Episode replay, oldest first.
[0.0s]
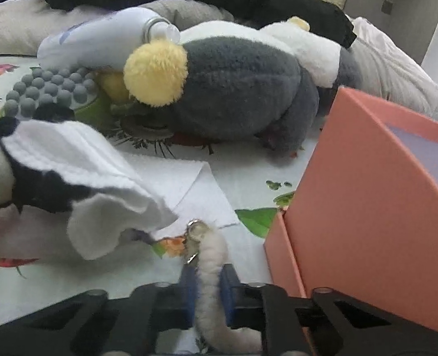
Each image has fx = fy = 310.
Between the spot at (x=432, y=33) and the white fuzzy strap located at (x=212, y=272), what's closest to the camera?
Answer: The white fuzzy strap located at (x=212, y=272) is nearer the lens.
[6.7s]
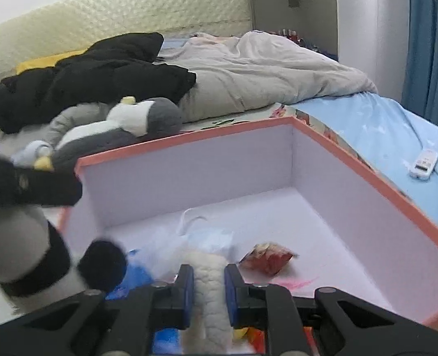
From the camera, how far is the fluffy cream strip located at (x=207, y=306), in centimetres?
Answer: About 11.7cm from the camera.
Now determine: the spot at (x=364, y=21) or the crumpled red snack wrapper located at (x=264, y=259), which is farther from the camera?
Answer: Probably the spot at (x=364, y=21).
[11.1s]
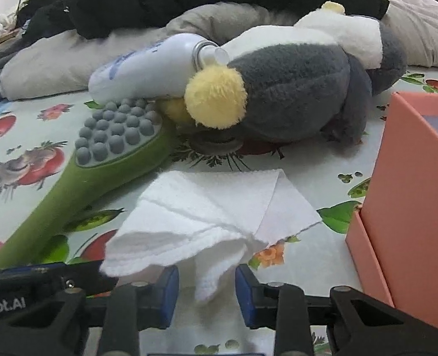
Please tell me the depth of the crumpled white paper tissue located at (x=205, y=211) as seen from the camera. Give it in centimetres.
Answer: It's about 17.6cm away.
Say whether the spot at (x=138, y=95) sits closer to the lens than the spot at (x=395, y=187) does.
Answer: no
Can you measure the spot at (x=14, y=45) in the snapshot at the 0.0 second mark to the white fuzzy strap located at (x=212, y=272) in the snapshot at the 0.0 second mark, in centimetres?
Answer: Best guess: 48.5cm.
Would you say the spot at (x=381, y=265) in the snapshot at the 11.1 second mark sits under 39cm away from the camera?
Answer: yes
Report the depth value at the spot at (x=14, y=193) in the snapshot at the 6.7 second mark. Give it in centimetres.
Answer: Looks like 10.3cm.
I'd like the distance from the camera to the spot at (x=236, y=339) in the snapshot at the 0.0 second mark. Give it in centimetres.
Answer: The spot at (x=236, y=339) in the snapshot at the 0.0 second mark sits about 12.5cm away.
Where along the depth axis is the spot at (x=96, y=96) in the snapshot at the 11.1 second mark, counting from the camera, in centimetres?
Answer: It's roughly 36.3cm from the lens.
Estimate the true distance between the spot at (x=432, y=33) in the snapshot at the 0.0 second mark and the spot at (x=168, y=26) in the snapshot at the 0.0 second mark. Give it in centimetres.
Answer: Straight line: 187.3cm.
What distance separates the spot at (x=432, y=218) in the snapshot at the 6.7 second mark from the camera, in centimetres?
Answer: I'd estimate 37.1cm.
